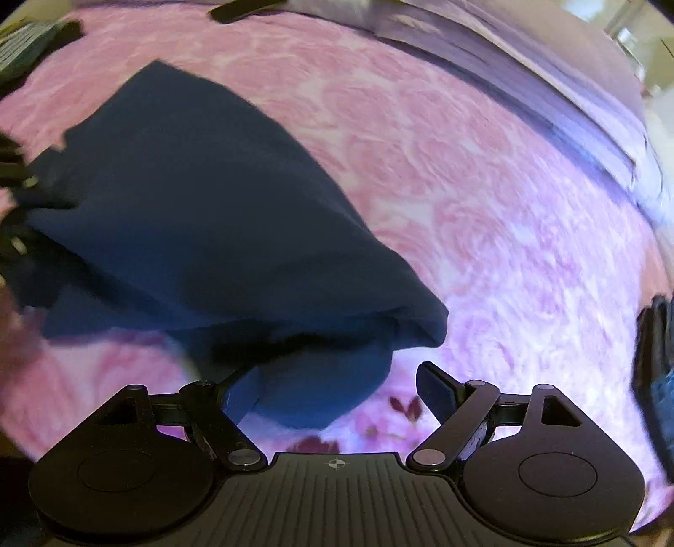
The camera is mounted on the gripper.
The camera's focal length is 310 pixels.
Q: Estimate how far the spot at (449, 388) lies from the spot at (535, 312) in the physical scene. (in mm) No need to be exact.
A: ~356 mm
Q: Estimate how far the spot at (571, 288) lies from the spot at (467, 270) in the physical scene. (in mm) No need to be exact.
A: ~230 mm
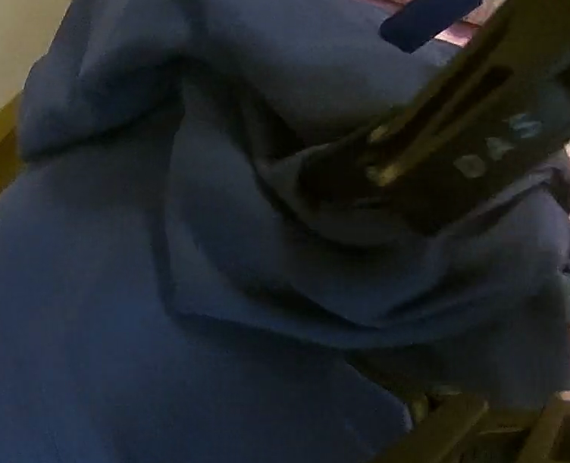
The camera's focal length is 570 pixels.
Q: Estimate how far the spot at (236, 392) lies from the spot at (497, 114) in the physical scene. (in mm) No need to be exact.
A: ~134 mm
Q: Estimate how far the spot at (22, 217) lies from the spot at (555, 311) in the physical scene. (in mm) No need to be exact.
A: ~256 mm
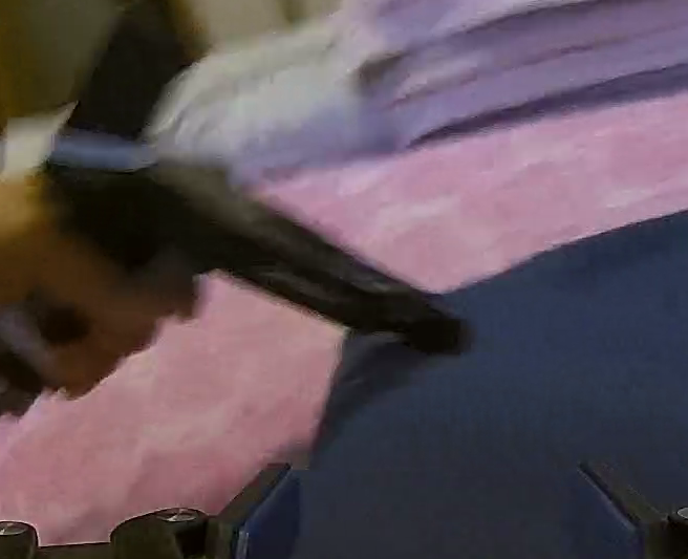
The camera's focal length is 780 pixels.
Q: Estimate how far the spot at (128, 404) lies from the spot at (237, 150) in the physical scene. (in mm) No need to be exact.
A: ~457 mm
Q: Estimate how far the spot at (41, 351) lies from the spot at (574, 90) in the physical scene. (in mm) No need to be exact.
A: ~622 mm
